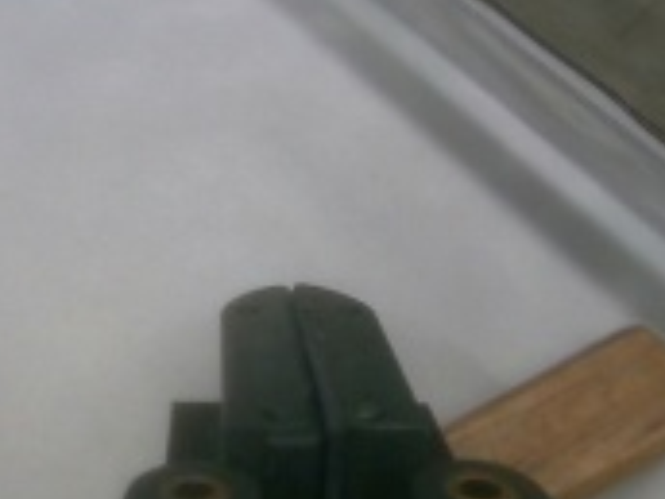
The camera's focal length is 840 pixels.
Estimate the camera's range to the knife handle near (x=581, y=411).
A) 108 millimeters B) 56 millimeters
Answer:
A)
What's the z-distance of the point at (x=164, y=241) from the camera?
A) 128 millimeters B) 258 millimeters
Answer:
A)
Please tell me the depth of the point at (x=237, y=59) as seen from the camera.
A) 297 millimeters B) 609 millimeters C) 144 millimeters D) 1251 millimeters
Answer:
C)
